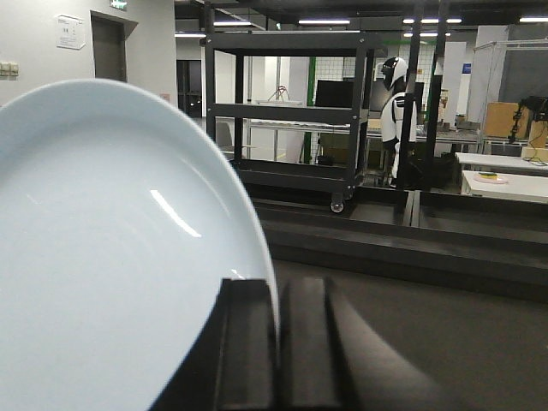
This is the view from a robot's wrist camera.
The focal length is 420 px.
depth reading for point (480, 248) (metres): 1.107
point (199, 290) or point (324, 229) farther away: point (324, 229)
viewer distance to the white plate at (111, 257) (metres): 0.166
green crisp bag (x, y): Green crisp bag not visible
